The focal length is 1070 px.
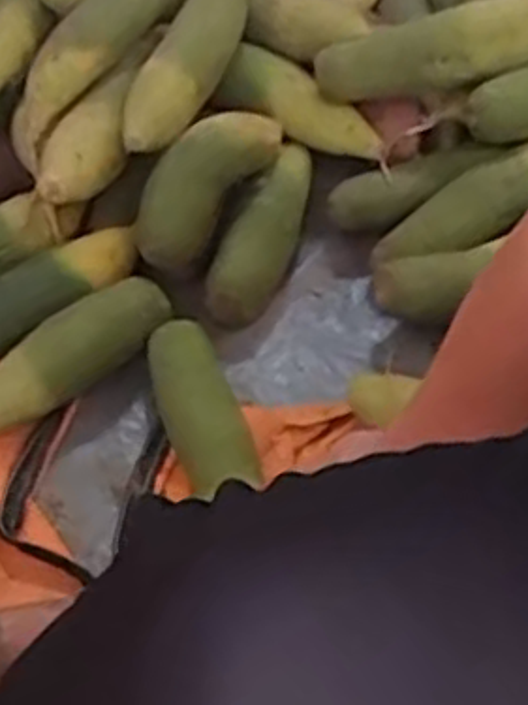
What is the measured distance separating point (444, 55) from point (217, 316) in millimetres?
280

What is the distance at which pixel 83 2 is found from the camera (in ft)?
2.938

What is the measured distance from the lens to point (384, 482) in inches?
11.63

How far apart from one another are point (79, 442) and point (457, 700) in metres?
0.590

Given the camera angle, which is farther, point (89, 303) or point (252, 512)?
point (89, 303)

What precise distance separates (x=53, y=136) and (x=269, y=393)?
263 millimetres

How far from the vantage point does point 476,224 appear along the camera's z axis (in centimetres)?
87.9

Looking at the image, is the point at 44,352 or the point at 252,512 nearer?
the point at 252,512

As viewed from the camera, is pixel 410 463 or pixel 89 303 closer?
pixel 410 463

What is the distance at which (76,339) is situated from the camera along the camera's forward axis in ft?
2.626

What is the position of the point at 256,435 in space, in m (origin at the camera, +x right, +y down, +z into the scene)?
(-0.006, 0.062, 0.802)

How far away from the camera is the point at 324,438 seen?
0.802 metres

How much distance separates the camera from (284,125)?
3.109 feet

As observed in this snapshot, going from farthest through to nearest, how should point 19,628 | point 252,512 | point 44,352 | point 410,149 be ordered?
point 410,149
point 44,352
point 19,628
point 252,512

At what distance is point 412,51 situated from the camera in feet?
3.008

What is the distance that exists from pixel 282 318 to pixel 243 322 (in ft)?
0.115

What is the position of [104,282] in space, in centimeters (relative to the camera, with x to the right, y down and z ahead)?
(-12.7, -5.5, 85.1)

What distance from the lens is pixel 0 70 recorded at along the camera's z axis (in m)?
0.924

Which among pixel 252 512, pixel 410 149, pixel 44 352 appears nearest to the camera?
pixel 252 512

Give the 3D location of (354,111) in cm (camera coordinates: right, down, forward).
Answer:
(7.4, -20.1, 94.0)

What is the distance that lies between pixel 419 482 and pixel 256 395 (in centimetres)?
55.3

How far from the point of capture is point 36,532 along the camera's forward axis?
75.6cm
